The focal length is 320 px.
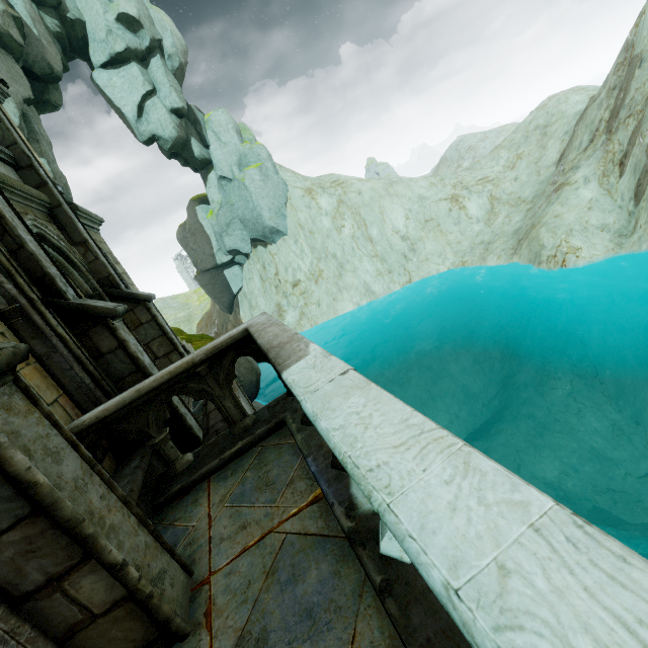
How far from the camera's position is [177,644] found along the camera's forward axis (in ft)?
8.02

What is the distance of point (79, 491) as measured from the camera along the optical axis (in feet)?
7.48

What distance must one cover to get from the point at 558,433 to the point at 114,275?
1878cm

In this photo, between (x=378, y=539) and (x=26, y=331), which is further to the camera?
(x=26, y=331)

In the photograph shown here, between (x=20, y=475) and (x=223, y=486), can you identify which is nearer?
(x=20, y=475)

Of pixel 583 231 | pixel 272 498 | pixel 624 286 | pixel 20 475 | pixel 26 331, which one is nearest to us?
pixel 20 475

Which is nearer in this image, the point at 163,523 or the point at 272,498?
the point at 272,498

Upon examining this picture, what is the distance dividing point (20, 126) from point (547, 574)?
2068 centimetres

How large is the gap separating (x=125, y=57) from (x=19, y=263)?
25923 millimetres

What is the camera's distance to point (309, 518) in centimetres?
291

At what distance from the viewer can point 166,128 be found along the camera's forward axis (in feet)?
77.7

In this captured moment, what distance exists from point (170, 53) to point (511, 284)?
2862cm

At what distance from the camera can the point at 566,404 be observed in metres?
15.8

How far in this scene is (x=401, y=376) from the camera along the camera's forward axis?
2383 cm

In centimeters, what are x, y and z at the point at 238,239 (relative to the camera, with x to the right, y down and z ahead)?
(-798, -789, 3023)

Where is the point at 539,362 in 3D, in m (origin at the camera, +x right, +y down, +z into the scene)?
(11.54, 2.09, 17.38)

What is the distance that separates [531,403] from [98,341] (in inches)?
746

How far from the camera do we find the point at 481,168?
2617 centimetres

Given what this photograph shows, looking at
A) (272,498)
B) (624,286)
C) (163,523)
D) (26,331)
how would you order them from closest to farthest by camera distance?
(272,498)
(163,523)
(26,331)
(624,286)

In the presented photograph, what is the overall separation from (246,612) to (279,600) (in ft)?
0.93

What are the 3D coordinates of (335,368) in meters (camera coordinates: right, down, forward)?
(0.07, 0.28, 2.03)

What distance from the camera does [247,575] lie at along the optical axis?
2.69 metres

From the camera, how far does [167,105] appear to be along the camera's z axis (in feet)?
77.0
